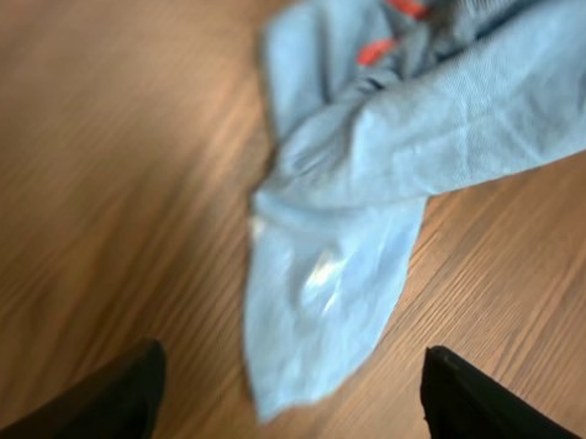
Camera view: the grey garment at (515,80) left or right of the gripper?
Right, judging by the image.
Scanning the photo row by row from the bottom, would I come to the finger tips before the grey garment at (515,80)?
Yes.
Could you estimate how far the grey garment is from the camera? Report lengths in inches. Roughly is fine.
Somewhere near 7 inches.
